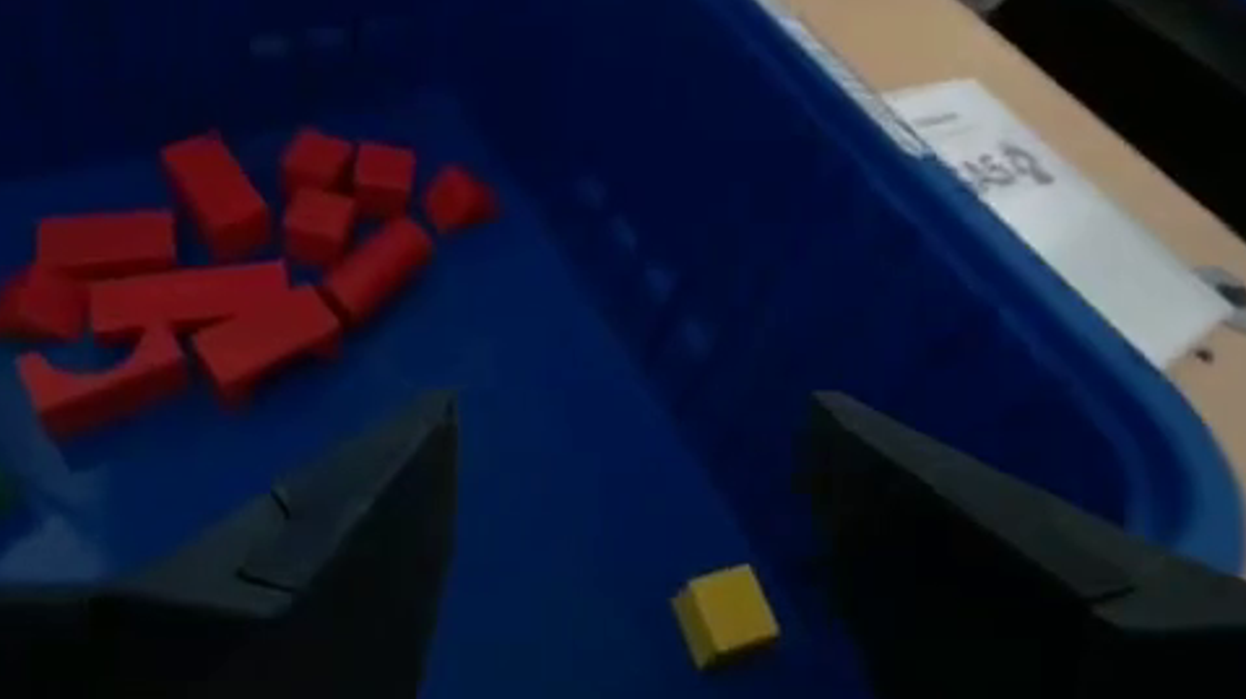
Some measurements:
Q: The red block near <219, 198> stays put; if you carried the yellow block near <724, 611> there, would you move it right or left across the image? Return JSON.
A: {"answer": "left"}
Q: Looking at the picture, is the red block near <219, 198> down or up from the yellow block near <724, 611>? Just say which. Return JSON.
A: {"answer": "up"}
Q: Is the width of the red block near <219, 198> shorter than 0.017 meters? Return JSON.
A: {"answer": false}
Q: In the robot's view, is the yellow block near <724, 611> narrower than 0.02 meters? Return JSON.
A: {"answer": false}
